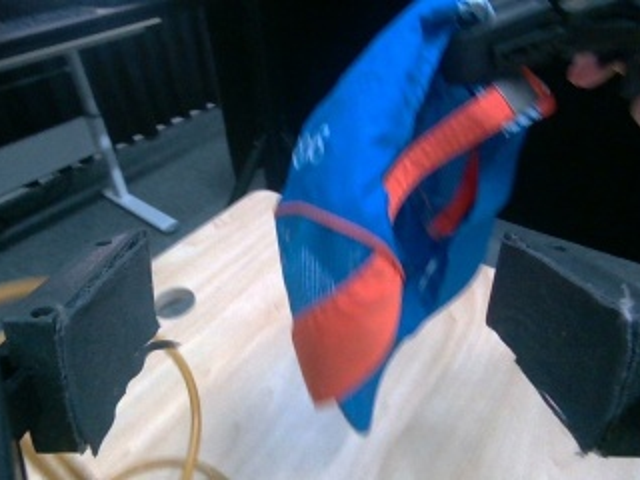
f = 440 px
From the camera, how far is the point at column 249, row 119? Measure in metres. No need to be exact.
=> around 1.58 m
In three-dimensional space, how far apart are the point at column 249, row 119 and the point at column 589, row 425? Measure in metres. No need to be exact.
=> around 1.60 m
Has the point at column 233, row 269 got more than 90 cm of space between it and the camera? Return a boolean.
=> false
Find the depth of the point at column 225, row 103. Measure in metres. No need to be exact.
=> around 1.50 m
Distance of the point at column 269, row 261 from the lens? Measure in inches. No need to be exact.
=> around 21 in
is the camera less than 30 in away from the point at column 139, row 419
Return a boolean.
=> true
